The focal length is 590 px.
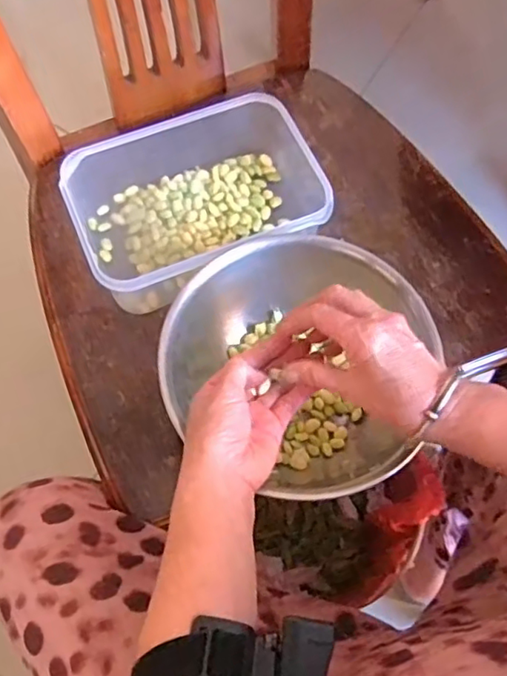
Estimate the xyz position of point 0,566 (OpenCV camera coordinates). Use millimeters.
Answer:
(-187, 169, 415)

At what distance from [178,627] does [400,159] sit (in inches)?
19.77

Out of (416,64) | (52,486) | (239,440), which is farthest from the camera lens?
(416,64)

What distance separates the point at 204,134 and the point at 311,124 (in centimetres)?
12.6

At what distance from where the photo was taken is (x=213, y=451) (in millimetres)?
359

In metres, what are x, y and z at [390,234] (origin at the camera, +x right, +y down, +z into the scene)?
(0.134, -0.101, 0.592)

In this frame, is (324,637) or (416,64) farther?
(416,64)

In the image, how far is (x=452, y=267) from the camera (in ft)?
1.879

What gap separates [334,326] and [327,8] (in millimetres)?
1517

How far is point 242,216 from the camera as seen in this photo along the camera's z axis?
0.571m

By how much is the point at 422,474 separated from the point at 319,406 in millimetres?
204

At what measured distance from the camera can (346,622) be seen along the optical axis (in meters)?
0.457

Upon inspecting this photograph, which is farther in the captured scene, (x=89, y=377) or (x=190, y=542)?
(x=89, y=377)

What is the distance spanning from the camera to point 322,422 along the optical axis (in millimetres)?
497

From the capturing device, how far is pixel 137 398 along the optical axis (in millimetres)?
516

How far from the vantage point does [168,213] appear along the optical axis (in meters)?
0.562

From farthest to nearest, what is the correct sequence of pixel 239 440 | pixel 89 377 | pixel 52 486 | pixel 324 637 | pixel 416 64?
pixel 416 64 > pixel 89 377 > pixel 52 486 > pixel 239 440 > pixel 324 637

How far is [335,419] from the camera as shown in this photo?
19.67 inches

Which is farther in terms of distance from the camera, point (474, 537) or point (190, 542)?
point (474, 537)

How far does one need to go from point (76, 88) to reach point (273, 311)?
80.4cm

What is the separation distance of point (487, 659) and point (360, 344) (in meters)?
0.187

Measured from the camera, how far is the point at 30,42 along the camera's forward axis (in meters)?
1.036

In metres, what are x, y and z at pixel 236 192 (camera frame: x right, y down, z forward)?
(-0.018, -0.141, 0.584)
